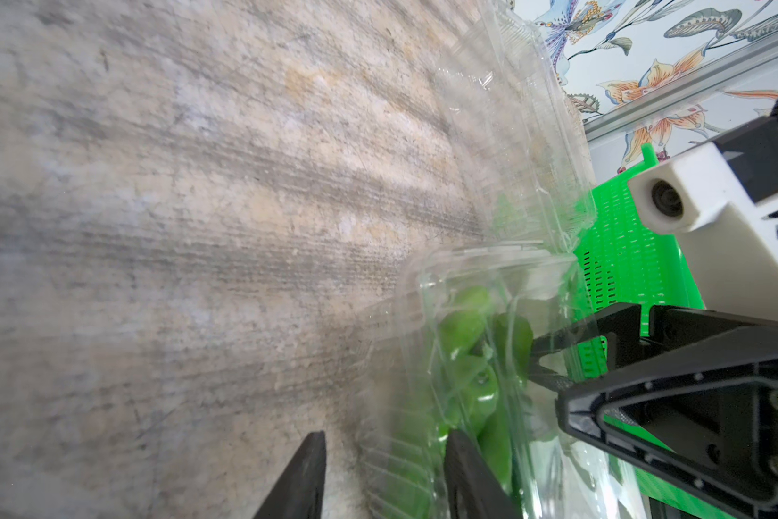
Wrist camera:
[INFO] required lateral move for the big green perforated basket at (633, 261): Right
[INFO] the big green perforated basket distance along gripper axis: 22.3 cm
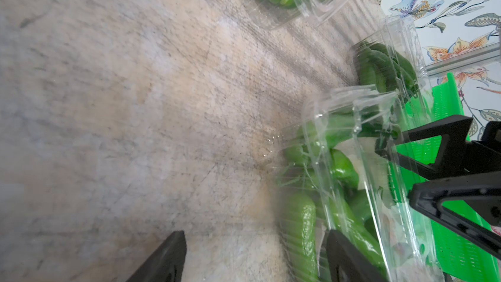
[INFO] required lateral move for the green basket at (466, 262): Right
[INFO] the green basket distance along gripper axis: 11.6 cm
